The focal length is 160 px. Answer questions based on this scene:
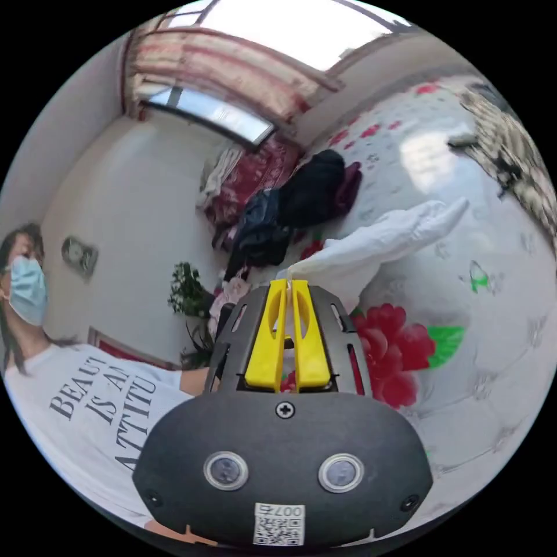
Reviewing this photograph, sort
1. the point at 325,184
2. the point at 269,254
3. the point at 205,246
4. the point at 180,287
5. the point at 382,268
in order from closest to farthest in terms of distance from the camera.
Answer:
1. the point at 382,268
2. the point at 325,184
3. the point at 269,254
4. the point at 180,287
5. the point at 205,246

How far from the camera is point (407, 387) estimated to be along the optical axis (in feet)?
0.67

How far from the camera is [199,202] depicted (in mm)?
1574

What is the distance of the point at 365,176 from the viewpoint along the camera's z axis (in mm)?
554

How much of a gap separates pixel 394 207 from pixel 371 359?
1.418ft

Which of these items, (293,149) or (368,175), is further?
(293,149)

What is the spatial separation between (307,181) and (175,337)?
198.1 centimetres

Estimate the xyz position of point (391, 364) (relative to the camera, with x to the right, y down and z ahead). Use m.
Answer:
(0.220, 0.156, 0.251)

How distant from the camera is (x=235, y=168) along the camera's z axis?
1.35 m

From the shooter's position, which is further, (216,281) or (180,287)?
(216,281)

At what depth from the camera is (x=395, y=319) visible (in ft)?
0.93

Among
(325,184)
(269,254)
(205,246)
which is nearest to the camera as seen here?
(325,184)

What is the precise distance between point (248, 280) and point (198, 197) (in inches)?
51.05

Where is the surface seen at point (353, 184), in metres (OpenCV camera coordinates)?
(0.303, -0.410, 0.551)

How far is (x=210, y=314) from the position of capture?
1.23 m

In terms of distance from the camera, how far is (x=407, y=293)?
0.28 metres

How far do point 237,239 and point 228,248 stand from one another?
0.88m

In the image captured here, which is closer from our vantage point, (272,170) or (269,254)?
(269,254)

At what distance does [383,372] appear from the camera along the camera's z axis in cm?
25.5

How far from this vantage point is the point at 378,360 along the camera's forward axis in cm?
27.6

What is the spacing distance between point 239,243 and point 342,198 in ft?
2.11

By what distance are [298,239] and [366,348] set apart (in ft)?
2.10

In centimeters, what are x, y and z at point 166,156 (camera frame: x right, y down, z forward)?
(-142.0, -160.2, 135.9)
